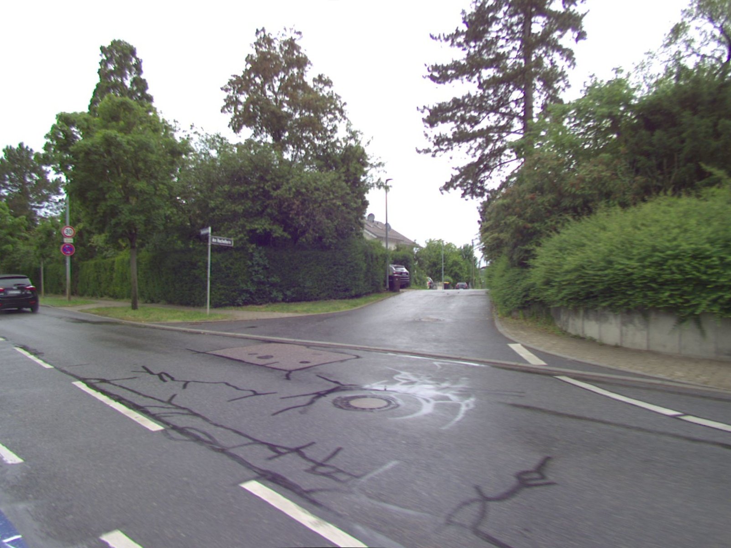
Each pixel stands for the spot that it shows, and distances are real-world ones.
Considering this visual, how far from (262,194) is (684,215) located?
46.7 feet

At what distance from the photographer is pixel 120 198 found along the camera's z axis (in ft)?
49.2

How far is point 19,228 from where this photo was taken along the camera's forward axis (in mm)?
32257

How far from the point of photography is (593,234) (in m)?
10.7

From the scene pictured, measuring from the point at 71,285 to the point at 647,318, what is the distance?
3209 centimetres

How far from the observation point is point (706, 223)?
8264 millimetres

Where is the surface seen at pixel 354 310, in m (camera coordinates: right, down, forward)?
(-0.43, 1.31, 16.68)

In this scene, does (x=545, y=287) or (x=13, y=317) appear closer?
(x=545, y=287)

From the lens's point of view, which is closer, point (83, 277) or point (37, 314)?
point (37, 314)

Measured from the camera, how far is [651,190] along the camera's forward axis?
12650 millimetres

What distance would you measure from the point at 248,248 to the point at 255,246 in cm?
136

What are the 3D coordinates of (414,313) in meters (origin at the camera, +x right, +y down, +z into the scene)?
(1.60, 1.29, 15.38)

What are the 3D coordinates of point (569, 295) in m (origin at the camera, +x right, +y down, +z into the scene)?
(4.42, 0.45, 10.23)

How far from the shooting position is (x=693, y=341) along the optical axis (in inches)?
320

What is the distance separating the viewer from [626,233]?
930 cm

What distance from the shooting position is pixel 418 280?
38007 mm

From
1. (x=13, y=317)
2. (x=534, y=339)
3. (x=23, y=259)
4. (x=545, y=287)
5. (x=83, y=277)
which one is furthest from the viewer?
(x=23, y=259)

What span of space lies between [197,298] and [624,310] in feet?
50.1

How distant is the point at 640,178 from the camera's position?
1191cm

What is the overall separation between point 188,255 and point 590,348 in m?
16.3

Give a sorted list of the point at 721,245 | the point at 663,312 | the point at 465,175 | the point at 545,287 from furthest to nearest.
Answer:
the point at 465,175
the point at 545,287
the point at 663,312
the point at 721,245

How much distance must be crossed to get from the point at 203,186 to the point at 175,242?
474 centimetres

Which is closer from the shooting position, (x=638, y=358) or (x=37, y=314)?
(x=638, y=358)
